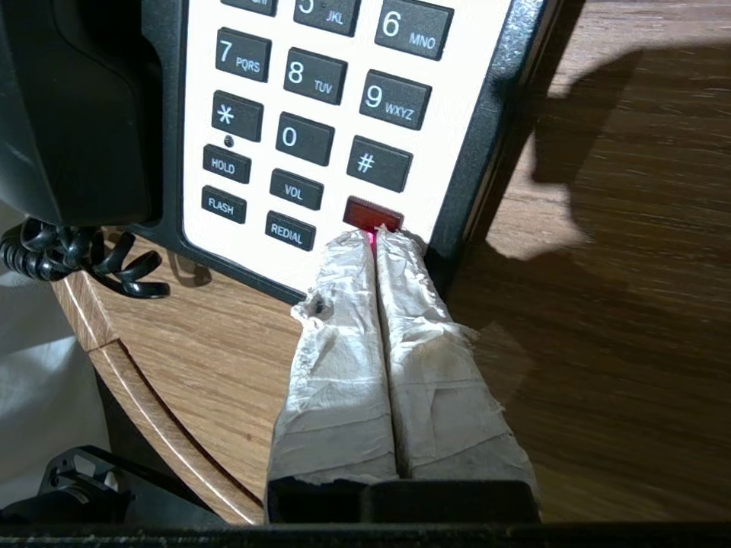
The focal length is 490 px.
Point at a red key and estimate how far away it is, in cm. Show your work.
Pixel: (371, 213)
Opposite edges: (345, 208), (400, 228)
Apparent size = √((400 - 345)² + (228 - 208)²) = 59 px
Actual size ≈ 1.5 cm
Distance from the camera = focal length · actual size / apparent size = 490 · 1.5 / 59 = 12.5 cm
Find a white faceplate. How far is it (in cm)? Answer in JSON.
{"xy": [448, 153], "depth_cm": 10.7}
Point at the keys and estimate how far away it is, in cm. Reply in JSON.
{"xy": [305, 139], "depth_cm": 11.9}
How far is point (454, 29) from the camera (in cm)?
9.7
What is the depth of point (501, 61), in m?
0.095
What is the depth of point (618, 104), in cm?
12.3
